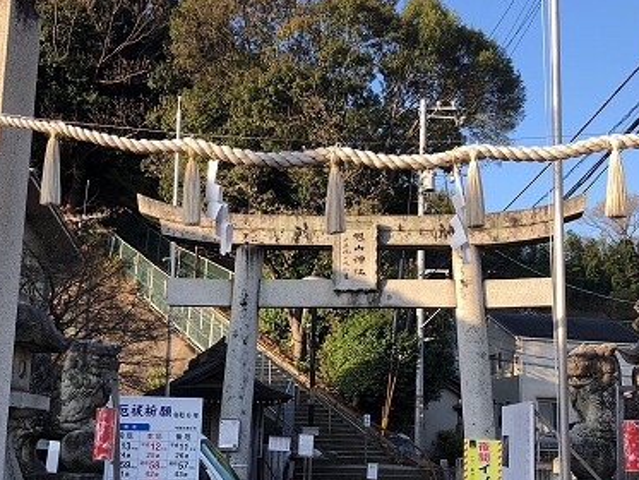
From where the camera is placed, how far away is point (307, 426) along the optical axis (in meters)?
26.1

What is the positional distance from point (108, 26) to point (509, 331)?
20.7 m

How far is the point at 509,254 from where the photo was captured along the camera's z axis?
41946 mm

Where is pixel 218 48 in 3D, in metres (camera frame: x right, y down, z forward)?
(-3.66, -6.93, 29.91)

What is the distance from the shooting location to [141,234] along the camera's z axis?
35561 mm

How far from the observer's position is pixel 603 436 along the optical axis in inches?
358

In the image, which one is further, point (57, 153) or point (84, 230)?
point (84, 230)

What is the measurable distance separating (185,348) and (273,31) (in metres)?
11.9

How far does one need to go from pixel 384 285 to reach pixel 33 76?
12318 mm

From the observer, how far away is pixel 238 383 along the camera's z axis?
58.3 ft

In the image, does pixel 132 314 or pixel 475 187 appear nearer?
pixel 475 187

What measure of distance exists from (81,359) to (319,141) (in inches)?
725

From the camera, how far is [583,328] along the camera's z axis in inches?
1386

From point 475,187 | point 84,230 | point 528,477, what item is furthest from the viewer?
point 84,230

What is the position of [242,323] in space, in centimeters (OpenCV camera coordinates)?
(-174, 189, 1807)

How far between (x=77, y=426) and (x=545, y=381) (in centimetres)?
2559

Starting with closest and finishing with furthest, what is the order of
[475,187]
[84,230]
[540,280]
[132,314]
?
[475,187] < [540,280] < [132,314] < [84,230]

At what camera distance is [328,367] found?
97.1 feet

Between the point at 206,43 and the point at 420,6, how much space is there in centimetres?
807

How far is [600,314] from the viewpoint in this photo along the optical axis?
1672 inches

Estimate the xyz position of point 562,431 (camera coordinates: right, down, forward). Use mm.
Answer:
(2492, 1955, 7930)

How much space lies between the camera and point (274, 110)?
27758 millimetres

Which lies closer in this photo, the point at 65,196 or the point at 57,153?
the point at 57,153
